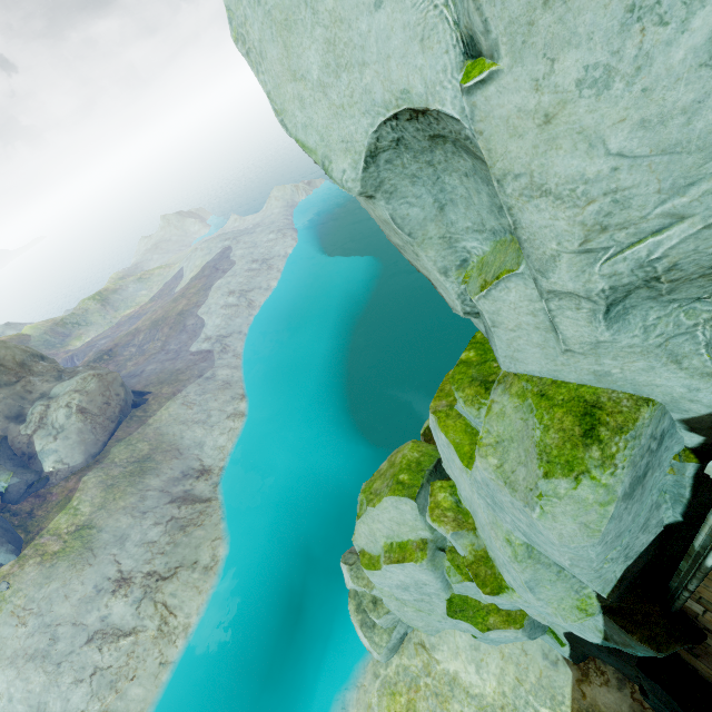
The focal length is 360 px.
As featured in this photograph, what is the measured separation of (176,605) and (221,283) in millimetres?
35966

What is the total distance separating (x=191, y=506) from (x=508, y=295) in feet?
89.5

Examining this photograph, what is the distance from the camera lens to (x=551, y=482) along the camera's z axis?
375cm

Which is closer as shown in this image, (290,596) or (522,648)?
(522,648)

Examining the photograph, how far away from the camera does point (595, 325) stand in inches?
114

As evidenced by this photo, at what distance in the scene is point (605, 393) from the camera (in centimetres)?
370

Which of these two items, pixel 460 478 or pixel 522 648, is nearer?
pixel 460 478

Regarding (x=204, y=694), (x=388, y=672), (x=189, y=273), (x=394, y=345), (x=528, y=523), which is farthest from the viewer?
(x=189, y=273)

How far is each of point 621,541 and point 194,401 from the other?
106 feet

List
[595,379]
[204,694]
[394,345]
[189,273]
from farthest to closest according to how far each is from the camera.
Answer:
[189,273], [394,345], [204,694], [595,379]

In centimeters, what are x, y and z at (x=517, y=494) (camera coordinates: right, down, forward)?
(192, 164, 423)

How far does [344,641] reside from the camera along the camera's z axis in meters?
17.3

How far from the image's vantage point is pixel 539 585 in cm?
593

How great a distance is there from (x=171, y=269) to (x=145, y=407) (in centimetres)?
3859

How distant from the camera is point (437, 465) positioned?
10.6m

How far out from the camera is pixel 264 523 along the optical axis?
2370cm

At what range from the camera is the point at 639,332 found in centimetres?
293

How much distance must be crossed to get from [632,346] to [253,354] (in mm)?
37065

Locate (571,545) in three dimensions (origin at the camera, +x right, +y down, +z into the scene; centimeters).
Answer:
(235, 208, 389)

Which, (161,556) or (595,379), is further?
(161,556)

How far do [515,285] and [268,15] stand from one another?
2.92 meters

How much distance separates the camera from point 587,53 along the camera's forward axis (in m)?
1.50

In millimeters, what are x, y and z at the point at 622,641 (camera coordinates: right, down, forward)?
(4707, 5041, 6289)
